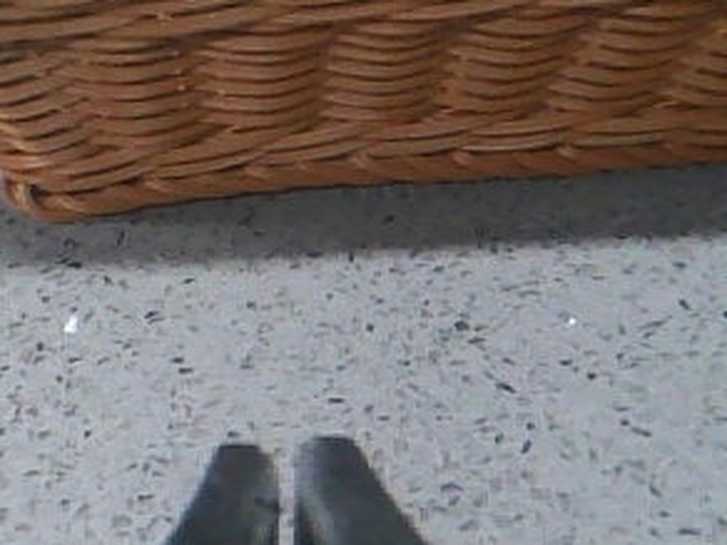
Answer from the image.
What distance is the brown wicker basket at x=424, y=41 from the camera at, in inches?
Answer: 8.0 inches, roughly.
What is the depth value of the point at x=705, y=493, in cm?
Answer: It's roughly 18.1 centimeters from the lens.
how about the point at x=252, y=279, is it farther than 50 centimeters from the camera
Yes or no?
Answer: No.
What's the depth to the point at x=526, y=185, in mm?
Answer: About 246 millimeters.
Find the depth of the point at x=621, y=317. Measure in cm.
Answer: Somewhere near 21.3 centimeters.
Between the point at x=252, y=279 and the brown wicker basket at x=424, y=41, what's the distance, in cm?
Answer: Looks like 5.5 centimeters.
